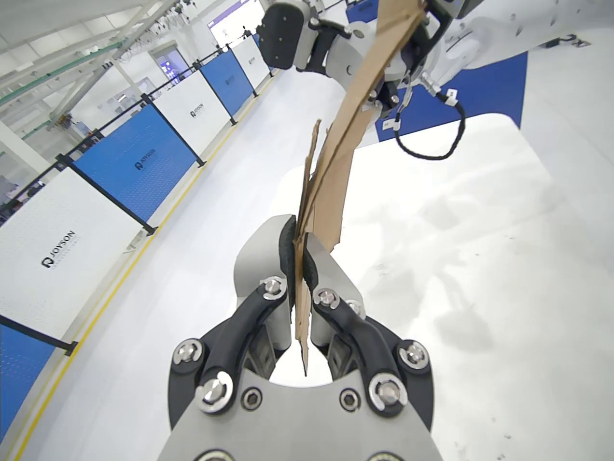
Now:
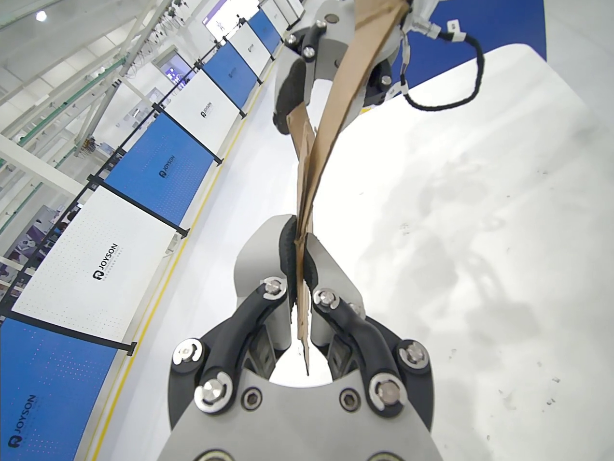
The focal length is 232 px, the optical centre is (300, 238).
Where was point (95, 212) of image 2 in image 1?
[56, 194]
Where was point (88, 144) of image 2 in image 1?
[63, 120]
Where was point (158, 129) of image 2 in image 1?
[142, 119]
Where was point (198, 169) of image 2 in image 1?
[177, 168]
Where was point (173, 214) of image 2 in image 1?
[142, 209]
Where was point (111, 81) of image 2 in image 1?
[102, 62]
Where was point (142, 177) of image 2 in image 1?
[115, 165]
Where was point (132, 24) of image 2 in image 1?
[136, 12]
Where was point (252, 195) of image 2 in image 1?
[230, 203]
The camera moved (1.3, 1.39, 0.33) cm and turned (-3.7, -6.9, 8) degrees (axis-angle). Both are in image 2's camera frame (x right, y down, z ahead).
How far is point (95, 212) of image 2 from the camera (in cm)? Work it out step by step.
Match in image 1: (56, 194)
Lens distortion: too large to triangulate
Estimated depth ≈ 227.9 cm
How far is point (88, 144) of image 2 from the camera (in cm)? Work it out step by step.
Match in image 1: (63, 120)
Lens distortion: too large to triangulate
Estimated depth ≈ 456.6 cm
